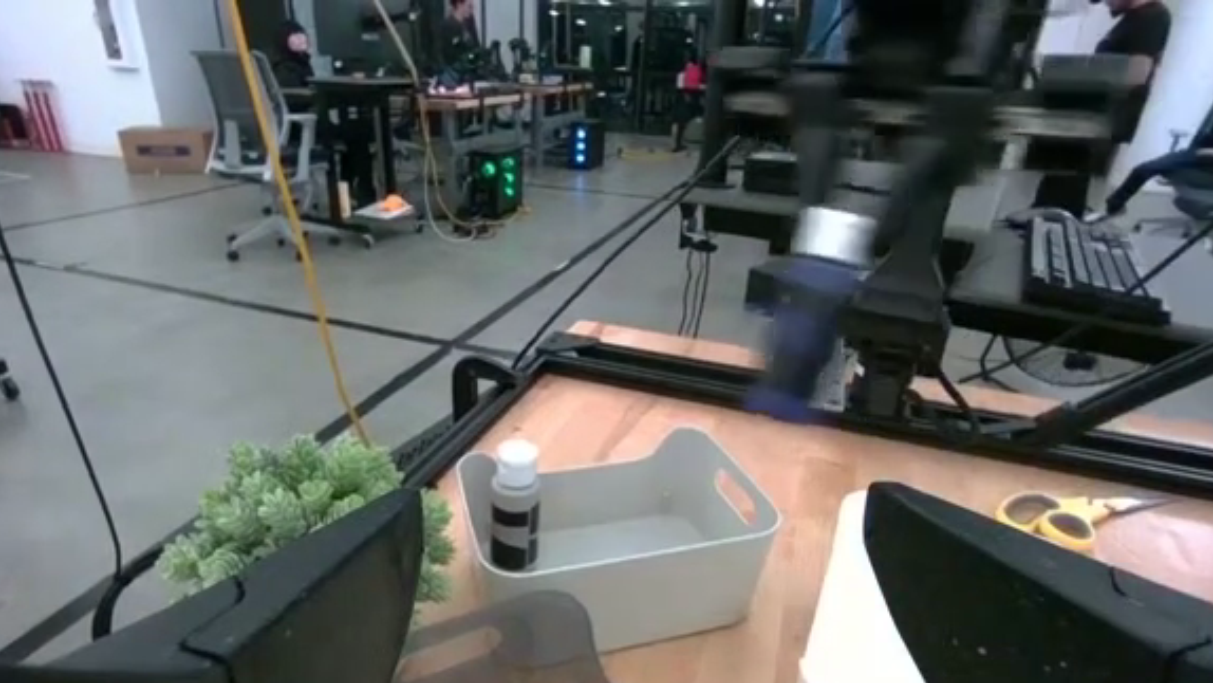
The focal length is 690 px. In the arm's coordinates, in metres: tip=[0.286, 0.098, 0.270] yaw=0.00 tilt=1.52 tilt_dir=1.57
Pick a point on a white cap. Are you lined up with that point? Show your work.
White cap: pixel (516, 453)
Going straight down, the gripper lands: below the picture
Gap right in the picture ≈ -0.046 m
Gap up in the picture ≈ 0.307 m
Picture right, in the arm's axes = (cos(yaw), sin(yaw)) = (cos(0.00), sin(0.00)) = (1.000, 0.000)
Picture up, in the arm's axes = (-sin(yaw), cos(yaw)) = (0.000, 1.000)
Move = gap right × picture right + gap up × picture up = -0.046 × (1.000, 0.000) + 0.307 × (0.000, 1.000) = (-0.046, 0.307) m
Goal = tip + move = (0.286, 0.098) + (-0.046, 0.307) = (0.240, 0.405) m
Length of the move = √((-0.046)² + 0.307²) = 0.310 m
Lined up (within 0.02 m)? 0.310 ≥ 0.02, so no
